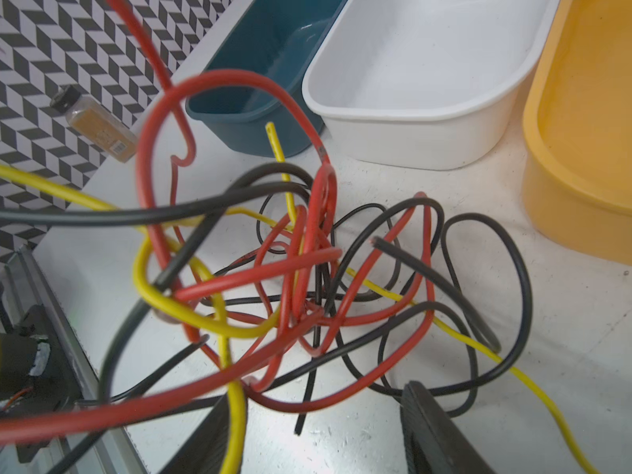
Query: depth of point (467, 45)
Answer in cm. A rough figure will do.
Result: ~27 cm
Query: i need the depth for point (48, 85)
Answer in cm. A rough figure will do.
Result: ~47 cm
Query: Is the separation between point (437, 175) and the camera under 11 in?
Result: yes
